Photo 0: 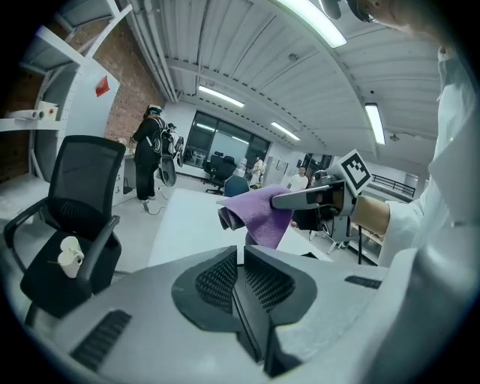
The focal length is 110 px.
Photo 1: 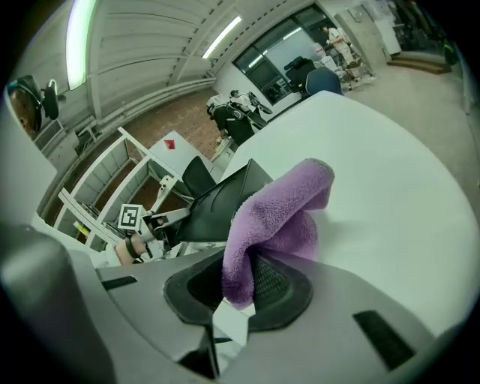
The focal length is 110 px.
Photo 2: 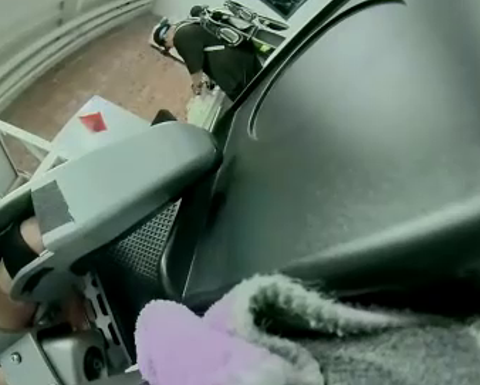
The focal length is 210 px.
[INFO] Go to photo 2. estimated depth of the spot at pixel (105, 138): 1.26 metres
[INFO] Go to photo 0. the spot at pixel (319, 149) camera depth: 4.14 metres
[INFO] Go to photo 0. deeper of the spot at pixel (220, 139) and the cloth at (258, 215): the spot at pixel (220, 139)
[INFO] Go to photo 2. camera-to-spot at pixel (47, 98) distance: 1.74 metres
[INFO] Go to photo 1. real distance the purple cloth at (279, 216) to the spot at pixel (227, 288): 0.07 metres
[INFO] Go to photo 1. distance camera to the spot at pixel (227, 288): 0.08 metres
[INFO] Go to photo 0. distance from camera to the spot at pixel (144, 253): 0.89 metres
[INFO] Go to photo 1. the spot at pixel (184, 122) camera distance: 2.28 metres
